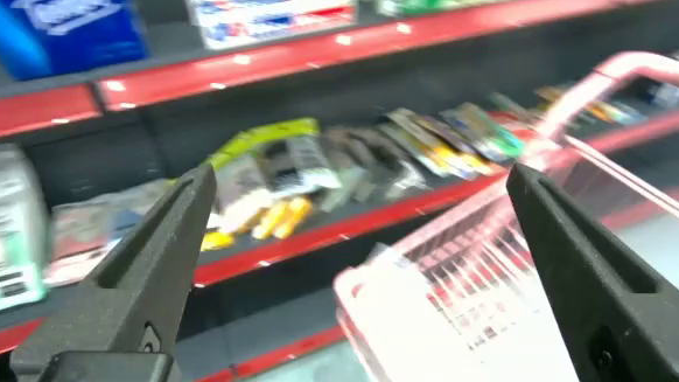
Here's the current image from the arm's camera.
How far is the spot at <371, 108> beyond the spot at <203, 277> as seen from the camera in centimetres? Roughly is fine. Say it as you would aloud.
twenty-nine centimetres
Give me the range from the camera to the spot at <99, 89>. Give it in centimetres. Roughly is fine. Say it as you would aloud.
forty-seven centimetres
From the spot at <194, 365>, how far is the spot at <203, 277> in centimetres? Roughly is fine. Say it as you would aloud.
forty-one centimetres
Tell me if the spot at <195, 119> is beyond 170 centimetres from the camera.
no
